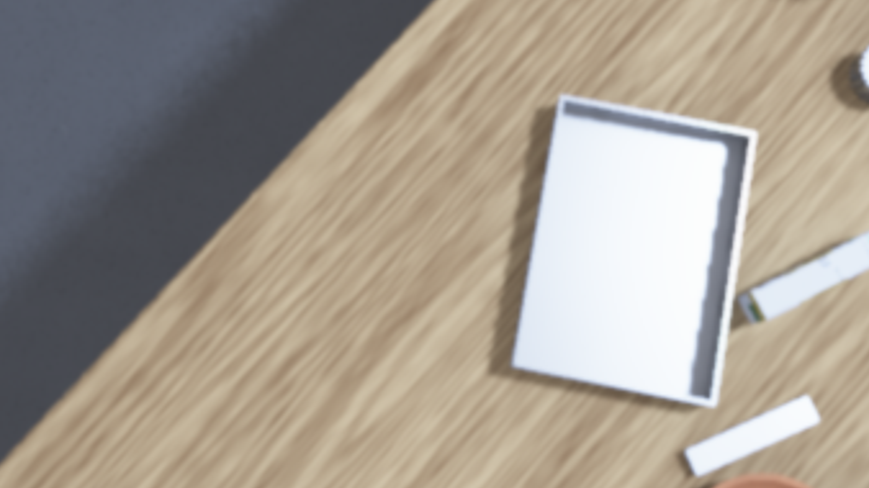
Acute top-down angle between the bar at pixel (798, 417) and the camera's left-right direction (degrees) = 24°
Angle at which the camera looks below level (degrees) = 83°
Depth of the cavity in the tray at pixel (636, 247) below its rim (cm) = 1.9cm
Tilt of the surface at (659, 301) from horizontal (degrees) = 0°
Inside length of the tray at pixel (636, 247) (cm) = 13.1cm
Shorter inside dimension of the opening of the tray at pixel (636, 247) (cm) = 9.4cm
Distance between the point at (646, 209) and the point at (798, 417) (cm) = 12.3cm
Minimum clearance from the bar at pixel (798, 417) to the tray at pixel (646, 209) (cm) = 1.5cm
